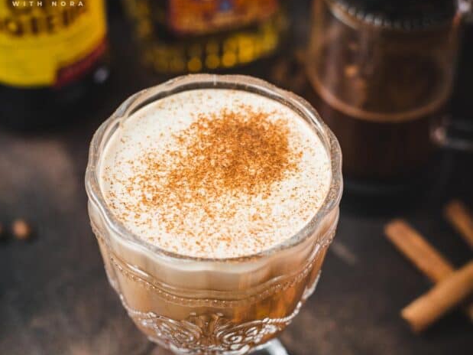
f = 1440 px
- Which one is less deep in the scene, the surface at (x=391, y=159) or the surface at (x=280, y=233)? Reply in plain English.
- Comparing how far the surface at (x=391, y=159) and the surface at (x=280, y=233) are from the camera, the nearer is the surface at (x=280, y=233).
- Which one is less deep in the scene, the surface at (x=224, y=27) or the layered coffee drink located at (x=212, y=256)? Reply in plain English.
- Comparing how far the surface at (x=224, y=27) and the layered coffee drink located at (x=212, y=256) are from the camera, the nearer is the layered coffee drink located at (x=212, y=256).
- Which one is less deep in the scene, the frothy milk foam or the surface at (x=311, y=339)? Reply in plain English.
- Comparing how far the frothy milk foam and the surface at (x=311, y=339) are from the camera, the nearer is the frothy milk foam.
